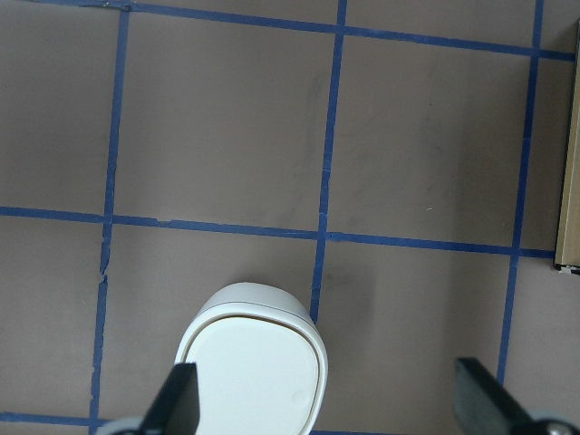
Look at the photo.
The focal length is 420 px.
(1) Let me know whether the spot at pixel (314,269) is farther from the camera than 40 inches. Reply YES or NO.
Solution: NO
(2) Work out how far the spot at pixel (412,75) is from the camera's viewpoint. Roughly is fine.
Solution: 19 inches
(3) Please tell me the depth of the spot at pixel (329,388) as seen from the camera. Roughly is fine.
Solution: 20 inches
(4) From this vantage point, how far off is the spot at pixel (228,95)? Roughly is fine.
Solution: 19 inches
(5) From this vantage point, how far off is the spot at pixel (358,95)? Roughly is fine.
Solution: 19 inches
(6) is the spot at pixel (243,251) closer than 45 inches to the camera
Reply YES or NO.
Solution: YES
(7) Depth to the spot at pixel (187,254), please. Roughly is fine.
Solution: 19 inches
